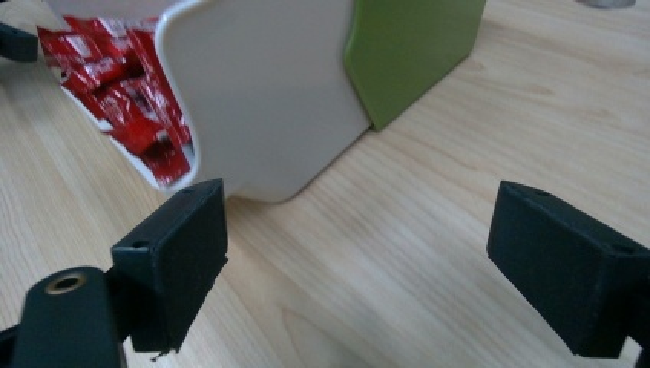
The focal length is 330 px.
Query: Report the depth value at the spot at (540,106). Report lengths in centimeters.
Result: Close to 22 cm.
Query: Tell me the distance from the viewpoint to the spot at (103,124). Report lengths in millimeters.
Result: Its depth is about 129 mm.
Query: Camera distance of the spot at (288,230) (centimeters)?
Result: I'd say 18 cm.
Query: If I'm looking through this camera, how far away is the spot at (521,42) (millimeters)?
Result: Estimated at 269 mm.
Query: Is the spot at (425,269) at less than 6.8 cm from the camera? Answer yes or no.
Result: No.
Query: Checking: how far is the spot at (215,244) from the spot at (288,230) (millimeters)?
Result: That's roughly 92 mm.
